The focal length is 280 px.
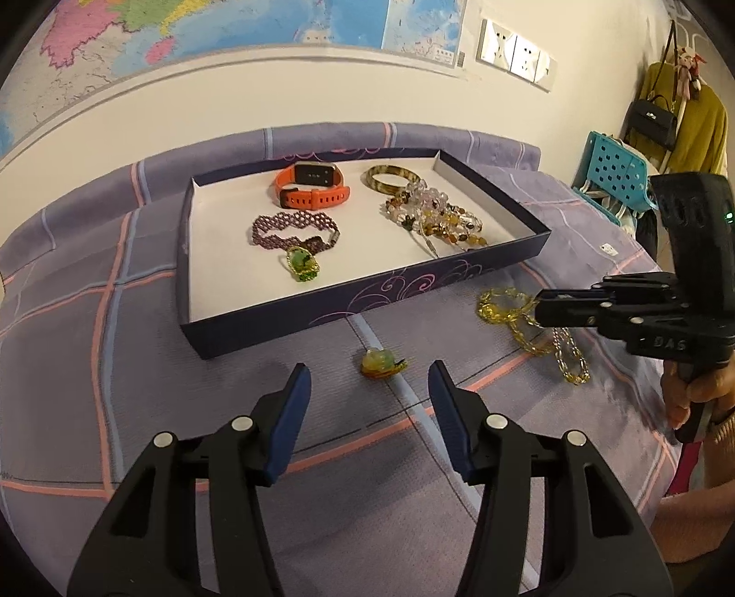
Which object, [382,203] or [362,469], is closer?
[362,469]

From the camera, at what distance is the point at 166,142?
23.5cm

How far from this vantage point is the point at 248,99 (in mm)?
254

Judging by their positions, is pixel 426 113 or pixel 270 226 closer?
pixel 270 226

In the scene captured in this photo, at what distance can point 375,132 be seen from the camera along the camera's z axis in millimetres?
341

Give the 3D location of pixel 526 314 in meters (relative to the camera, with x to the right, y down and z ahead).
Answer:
(0.116, 0.013, 0.186)

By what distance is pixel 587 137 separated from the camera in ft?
1.909

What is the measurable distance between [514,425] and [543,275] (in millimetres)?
201

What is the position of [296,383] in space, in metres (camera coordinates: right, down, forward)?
(-0.027, 0.033, 0.101)

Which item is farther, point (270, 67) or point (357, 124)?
point (357, 124)

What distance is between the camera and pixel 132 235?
0.190 m

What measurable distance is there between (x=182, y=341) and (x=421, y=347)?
5.59 inches

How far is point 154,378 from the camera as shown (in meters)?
0.119

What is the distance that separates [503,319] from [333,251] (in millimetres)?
131

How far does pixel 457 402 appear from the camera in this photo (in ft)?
0.289

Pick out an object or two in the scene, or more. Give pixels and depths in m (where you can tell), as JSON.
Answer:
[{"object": "small green-yellow pendant", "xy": [381, 363], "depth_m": 0.142}, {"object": "blue chair", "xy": [611, 168]}, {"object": "purple beaded bracelet", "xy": [294, 230]}, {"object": "bag", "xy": [653, 123]}, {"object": "orange watch", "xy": [313, 186]}, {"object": "horn bangle", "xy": [391, 177]}]

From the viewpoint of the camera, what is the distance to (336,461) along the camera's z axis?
11.2 cm

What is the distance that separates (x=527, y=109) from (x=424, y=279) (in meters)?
0.552
